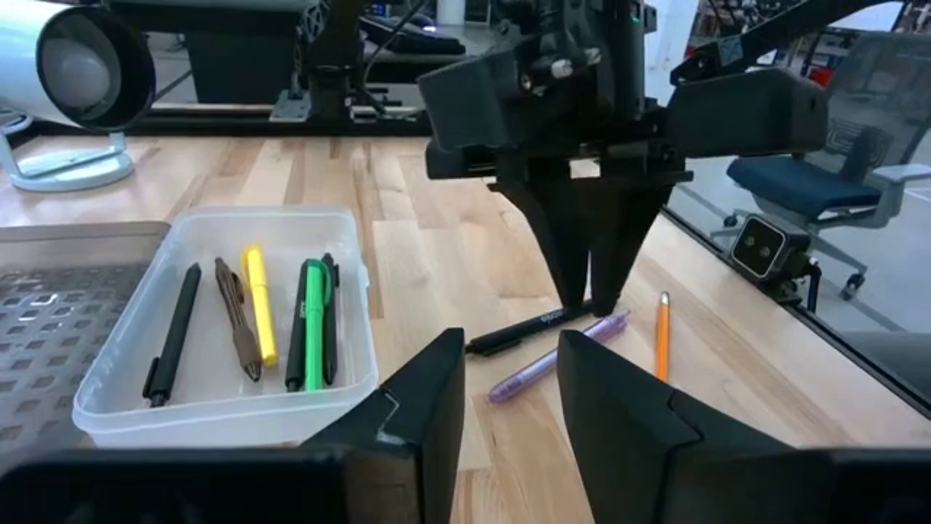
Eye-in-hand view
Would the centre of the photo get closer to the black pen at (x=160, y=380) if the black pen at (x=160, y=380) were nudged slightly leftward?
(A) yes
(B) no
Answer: B
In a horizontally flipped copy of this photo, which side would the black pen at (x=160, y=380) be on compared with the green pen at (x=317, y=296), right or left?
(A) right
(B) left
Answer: A
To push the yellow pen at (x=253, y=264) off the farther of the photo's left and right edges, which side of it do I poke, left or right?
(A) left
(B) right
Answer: A
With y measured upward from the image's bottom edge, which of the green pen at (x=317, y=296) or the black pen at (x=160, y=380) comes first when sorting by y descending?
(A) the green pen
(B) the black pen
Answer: A
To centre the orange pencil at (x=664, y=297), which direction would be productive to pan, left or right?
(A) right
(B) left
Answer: A
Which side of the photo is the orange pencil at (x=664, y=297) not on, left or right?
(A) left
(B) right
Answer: A
